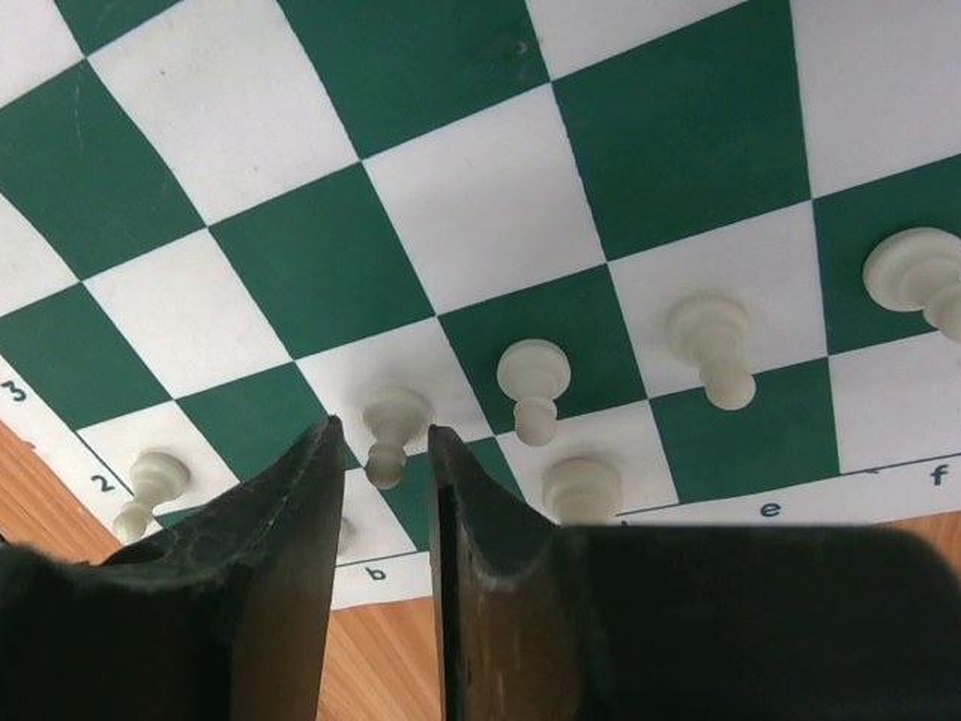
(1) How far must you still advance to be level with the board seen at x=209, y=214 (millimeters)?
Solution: 26 mm.
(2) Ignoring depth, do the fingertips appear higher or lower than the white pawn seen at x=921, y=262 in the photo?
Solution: Lower.
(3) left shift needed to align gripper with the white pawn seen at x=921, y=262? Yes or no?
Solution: No.
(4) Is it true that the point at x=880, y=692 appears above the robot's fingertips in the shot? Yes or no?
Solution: No.
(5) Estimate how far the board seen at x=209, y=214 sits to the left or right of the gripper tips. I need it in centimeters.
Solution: Left by 3.5 cm.
